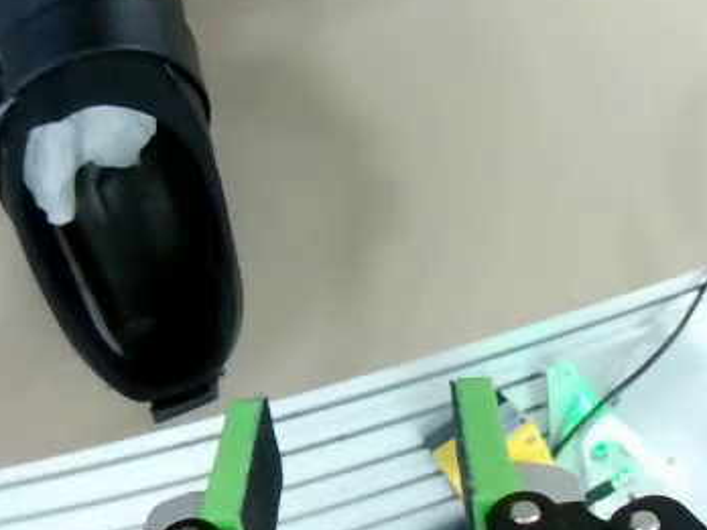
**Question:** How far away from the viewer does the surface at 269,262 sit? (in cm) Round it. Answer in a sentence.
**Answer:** The camera is separated from the surface at 269,262 by 33 cm.

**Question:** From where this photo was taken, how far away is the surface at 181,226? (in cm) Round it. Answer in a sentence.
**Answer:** The surface at 181,226 is at a depth of 23 cm.

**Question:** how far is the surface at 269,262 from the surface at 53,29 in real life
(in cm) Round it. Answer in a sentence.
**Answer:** The surface at 269,262 lies at a distance from the surface at 53,29 of about 16 cm.

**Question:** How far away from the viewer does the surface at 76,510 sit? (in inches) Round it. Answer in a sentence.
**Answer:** The surface at 76,510 appears at a camera distance of 19 in.

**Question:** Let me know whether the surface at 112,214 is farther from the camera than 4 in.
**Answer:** Yep.

